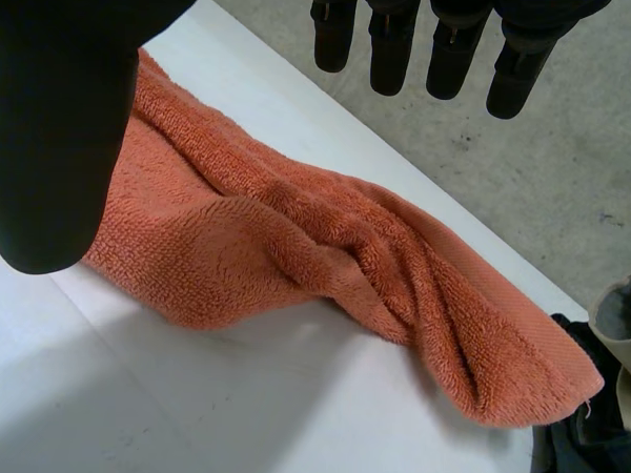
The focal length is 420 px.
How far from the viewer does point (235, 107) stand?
42.0cm

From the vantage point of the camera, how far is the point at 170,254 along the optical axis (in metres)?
0.167

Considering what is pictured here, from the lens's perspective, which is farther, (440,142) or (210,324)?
(440,142)

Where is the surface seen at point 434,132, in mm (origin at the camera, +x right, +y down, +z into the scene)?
(168, -146, 584)

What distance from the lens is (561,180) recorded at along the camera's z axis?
529 millimetres

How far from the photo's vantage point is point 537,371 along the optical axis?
19.9 centimetres

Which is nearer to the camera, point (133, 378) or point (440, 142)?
point (133, 378)

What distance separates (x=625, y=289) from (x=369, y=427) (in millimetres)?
264

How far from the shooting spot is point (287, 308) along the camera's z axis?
0.695 ft

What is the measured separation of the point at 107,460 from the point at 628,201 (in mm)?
594

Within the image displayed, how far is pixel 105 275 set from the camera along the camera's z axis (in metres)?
0.165

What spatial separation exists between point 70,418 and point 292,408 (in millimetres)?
83

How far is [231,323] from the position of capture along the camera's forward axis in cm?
18.0

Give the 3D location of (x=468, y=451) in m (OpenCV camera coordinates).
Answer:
(0.079, 0.112, 0.213)

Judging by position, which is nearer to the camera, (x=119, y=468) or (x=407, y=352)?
(x=119, y=468)

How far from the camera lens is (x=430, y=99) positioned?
1.880 feet

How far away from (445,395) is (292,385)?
102 millimetres

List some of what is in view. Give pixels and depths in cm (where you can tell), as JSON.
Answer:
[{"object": "towel", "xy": [328, 243]}, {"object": "dark garment", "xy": [591, 453], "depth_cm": 22.1}]
